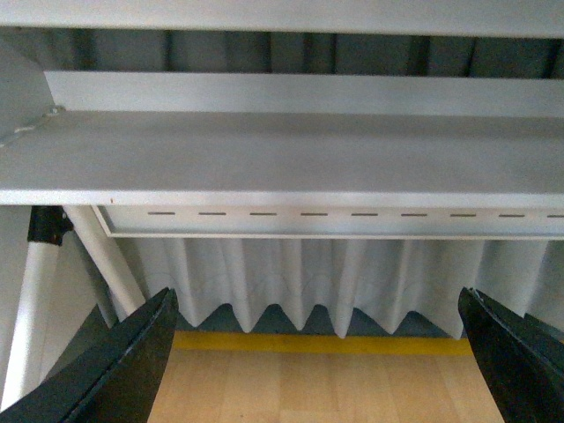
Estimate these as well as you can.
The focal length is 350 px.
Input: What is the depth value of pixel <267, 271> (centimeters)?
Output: 78.4 cm
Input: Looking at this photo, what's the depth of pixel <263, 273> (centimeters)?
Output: 78.4 cm
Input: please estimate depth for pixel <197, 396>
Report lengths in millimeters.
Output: 727 mm
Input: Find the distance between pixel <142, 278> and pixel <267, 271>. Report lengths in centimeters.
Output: 26.3 cm
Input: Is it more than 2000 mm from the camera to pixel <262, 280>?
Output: No
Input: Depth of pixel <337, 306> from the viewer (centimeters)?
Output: 77.7 cm
